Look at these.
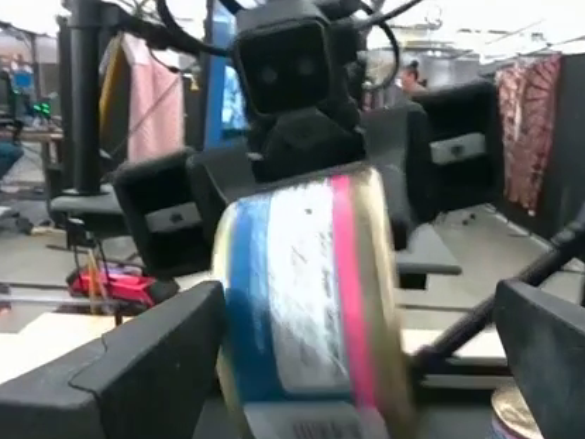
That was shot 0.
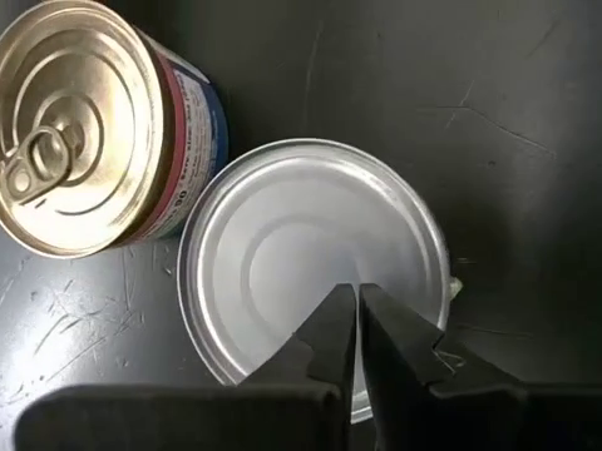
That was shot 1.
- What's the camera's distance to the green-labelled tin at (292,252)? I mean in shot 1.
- 12.3 cm
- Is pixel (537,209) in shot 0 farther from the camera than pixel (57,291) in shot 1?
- Yes
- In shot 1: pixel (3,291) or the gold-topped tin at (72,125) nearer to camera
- The gold-topped tin at (72,125)
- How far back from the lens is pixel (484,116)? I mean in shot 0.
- 21.5 cm
